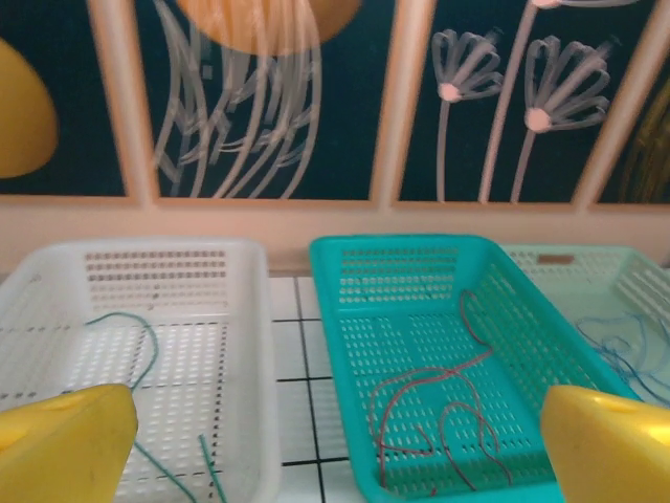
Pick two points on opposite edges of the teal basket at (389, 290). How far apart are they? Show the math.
True size ≈ 25.9 cm
Opposite edges: (333, 370), (607, 366)
Size in the image = sqrt((607 - 333)^2 + (370 - 366)^2) = 274 px
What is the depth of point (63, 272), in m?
0.482
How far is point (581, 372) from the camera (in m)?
0.401
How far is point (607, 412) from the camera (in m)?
0.076
